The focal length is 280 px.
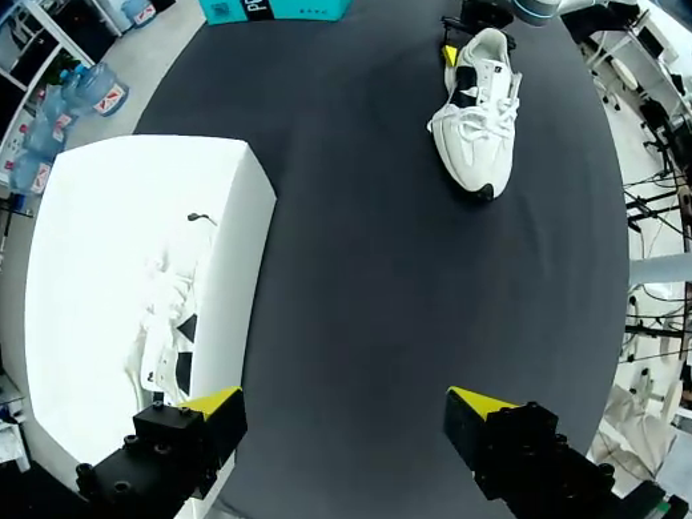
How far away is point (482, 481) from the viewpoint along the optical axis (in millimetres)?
60

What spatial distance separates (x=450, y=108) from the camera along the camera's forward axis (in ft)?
1.07

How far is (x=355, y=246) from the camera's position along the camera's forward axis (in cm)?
33.9

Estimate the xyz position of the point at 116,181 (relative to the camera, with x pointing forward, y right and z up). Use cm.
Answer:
(29.1, -32.6, 12.1)

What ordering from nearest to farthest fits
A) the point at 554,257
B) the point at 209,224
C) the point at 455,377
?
1. the point at 209,224
2. the point at 455,377
3. the point at 554,257

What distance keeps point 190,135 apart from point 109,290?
0.26 metres

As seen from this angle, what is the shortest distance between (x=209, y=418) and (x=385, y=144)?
36.7 cm

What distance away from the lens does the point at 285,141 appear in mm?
354

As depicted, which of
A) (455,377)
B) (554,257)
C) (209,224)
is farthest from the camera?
(554,257)

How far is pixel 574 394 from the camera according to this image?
32.2 centimetres

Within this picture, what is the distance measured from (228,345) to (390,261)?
20.8 cm

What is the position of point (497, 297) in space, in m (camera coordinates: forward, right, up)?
(0.338, 0.203, -0.047)

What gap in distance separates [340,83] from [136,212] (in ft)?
1.16

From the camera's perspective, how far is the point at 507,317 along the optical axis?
1.098 ft

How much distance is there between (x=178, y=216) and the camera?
1.070ft

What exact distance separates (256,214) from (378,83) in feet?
0.94

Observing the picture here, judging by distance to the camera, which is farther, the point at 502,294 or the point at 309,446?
the point at 502,294

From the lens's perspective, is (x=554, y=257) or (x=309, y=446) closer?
(x=309, y=446)

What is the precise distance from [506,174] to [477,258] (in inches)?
4.66

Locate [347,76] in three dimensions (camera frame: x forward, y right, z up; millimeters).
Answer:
(374, 3, 288)

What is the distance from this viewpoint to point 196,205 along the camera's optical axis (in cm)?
32.9

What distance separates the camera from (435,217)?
1.140ft

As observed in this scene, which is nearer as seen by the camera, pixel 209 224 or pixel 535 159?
pixel 209 224
